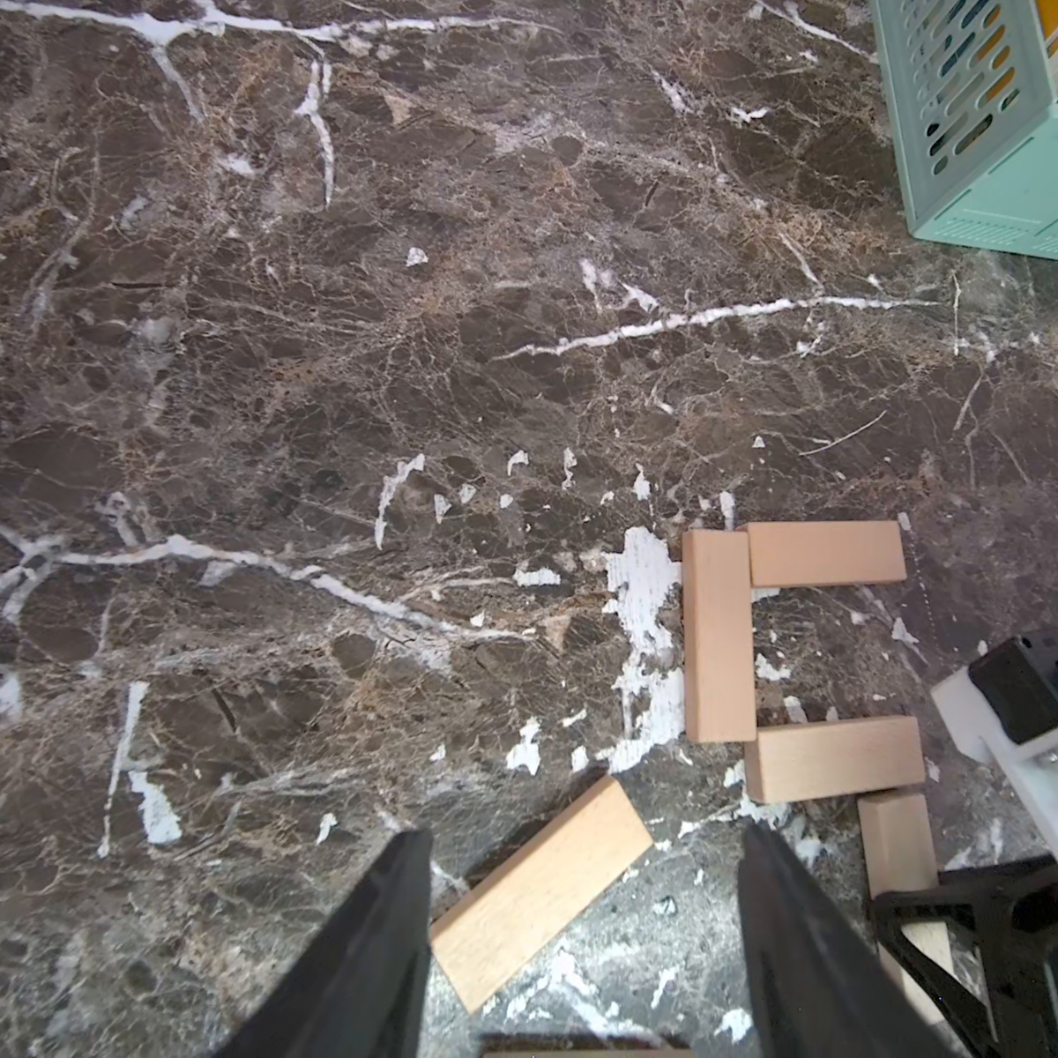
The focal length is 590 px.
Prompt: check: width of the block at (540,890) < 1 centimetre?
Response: No

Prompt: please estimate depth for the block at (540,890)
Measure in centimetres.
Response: 23

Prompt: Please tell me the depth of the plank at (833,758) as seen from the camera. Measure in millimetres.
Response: 271

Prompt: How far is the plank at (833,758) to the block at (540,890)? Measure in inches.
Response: 6

